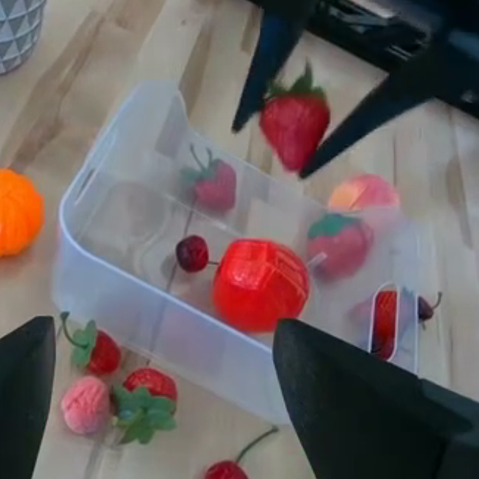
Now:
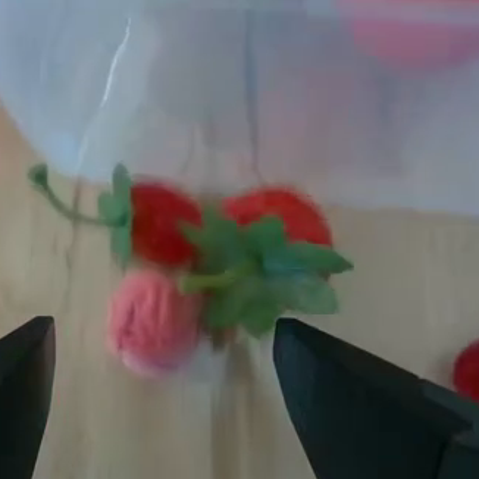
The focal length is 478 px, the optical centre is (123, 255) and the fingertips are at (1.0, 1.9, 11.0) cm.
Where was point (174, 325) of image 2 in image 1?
[98, 405]
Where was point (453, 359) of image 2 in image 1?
[208, 467]
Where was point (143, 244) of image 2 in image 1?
[93, 362]
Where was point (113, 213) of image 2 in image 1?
[81, 341]
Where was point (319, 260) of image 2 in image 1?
[169, 407]
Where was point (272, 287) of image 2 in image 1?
[148, 416]
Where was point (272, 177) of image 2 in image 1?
[158, 351]
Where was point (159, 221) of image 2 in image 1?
[102, 352]
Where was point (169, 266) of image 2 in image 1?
[104, 377]
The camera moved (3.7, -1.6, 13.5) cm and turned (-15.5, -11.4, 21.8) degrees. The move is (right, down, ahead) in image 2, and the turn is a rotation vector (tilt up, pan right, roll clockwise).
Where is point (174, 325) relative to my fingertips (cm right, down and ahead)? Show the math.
In image 1: (98, 405)
Lens distortion: small
With the camera's turn undone = (98, 405) rotated by (15.5, 11.4, -21.8) degrees = (223, 256)
Disparity in y = 256 - 325 = -69 px
Pixels from centre = 256 - 255 = 1 px
Depth = (focal length * move down - pixels from centre * move ahead) / disparity = (478 * (-1.6) - 1 * 13.5) / (-69) = (-764.8 - 13.5) / (-69) = -778.3 / (-69) = 11.3 cm
Right of the camera = (x - centre x) * depth / focal length = (174 - 123) * 11.3 / 478 = 1.2 cm
Down from the camera = (y - centre y) * depth / focal length = (325 - 255) * 11.3 / 478 = 1.7 cm
Offset = (right, down, depth) - fingertips = (1.2, 1.7, 11.3) - (1.0, 1.9, 11.0) = (0.2, -0.2, 0.3) cm
Is that point where the fingertips would close? yes
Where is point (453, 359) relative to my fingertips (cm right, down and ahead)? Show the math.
In image 1: (208, 467)
Lens distortion: small
With the camera's turn undone = (208, 467) rotated by (15.5, 11.4, -21.8) degrees = (350, 274)
Disparity in x = 350 - 453 = -103 px
Pixels from centre = 350 - 123 = 227 px
Depth = (focal length * move right - pixels from centre * move ahead) / disparity = (478 * 3.7 - 227 * 13.5) / (-103) = (1768.6 - 3064.5) / (-103) = -1295.9 / (-103) = 12.6 cm
Right of the camera ≈ 8.9 cm
Down from the camera ≈ 2.7 cm
Offset = (right, down, depth) - fingertips = (8.9, 2.7, 12.6) - (1.0, 1.9, 11.0) = (7.9, 0.8, 1.6) cm
Is that point where the fingertips would close? no
